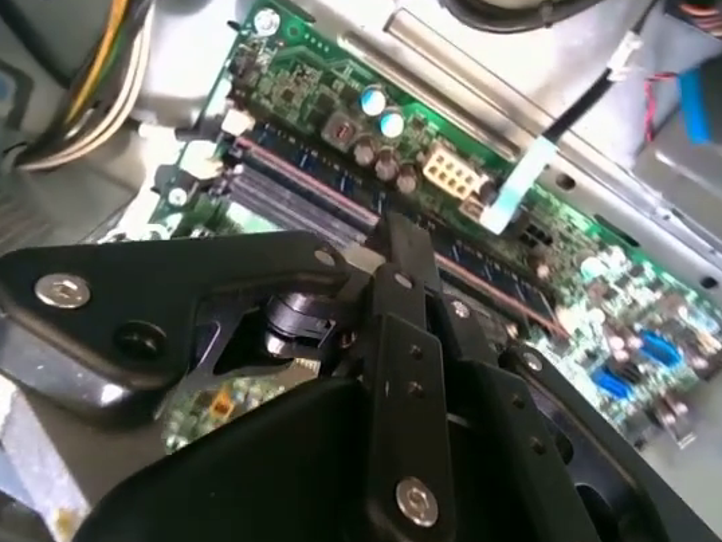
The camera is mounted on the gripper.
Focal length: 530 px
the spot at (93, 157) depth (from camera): 8.1 inches
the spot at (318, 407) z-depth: 3.2 inches
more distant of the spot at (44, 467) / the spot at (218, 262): the spot at (218, 262)
